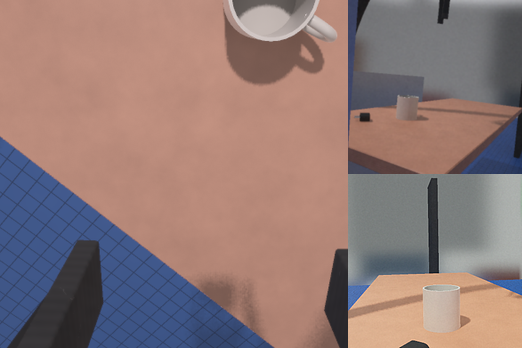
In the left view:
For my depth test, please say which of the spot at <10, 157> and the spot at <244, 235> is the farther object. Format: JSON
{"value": "spot at <10, 157>"}
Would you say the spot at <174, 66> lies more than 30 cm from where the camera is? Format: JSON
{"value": true}
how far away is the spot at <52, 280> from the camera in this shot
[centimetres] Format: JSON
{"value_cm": 129.3}
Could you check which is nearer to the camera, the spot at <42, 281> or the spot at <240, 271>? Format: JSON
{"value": "spot at <240, 271>"}
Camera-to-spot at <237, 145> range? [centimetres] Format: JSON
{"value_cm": 44.8}
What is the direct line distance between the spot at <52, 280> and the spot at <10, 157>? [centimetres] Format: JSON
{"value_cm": 42.0}
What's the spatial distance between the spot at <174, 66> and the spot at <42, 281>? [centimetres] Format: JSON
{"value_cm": 107.7}
